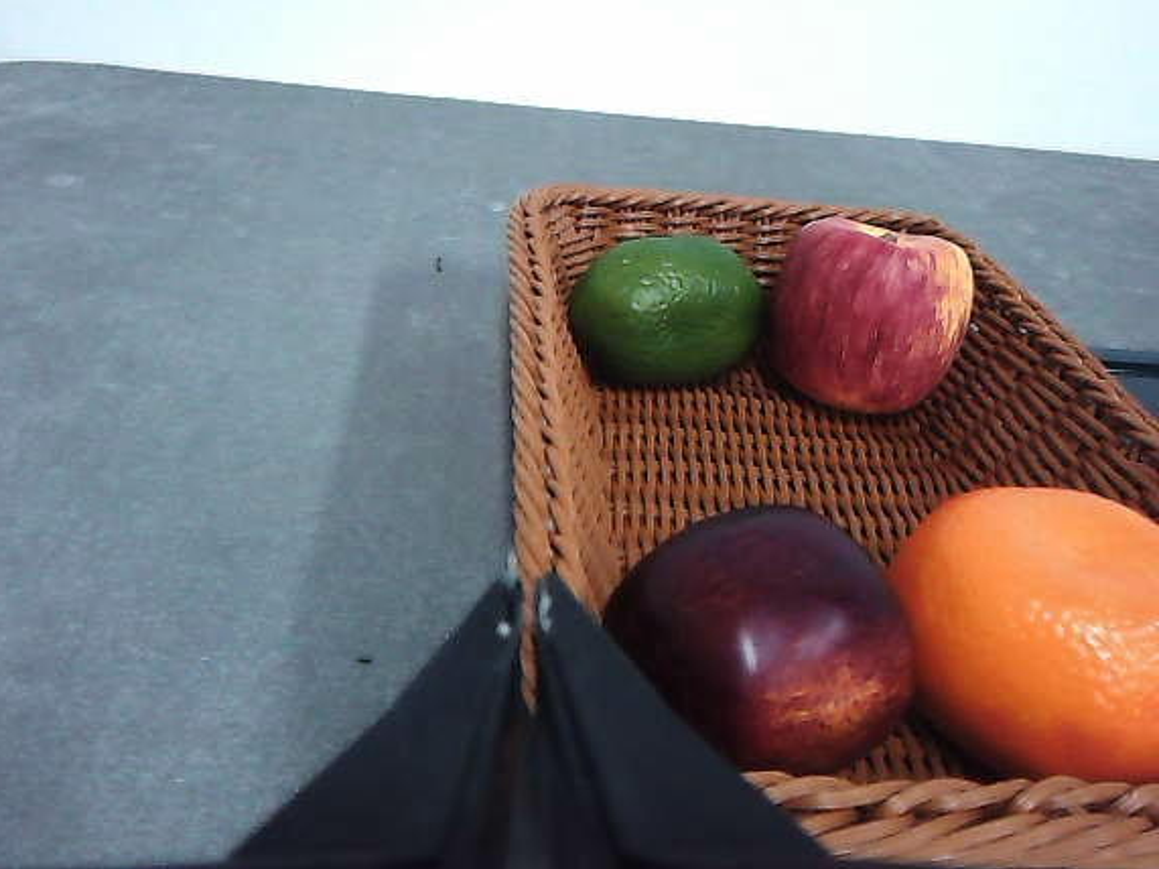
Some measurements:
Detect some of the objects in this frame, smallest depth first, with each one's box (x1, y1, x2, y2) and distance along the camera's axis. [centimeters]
red apple: [605, 508, 913, 772]; 19.2 cm
orange fruit: [889, 487, 1159, 782]; 20.7 cm
brown wicker basket: [509, 187, 1159, 869]; 30.8 cm
red apple: [769, 217, 974, 414]; 32.8 cm
green avocado: [568, 236, 763, 386]; 33.6 cm

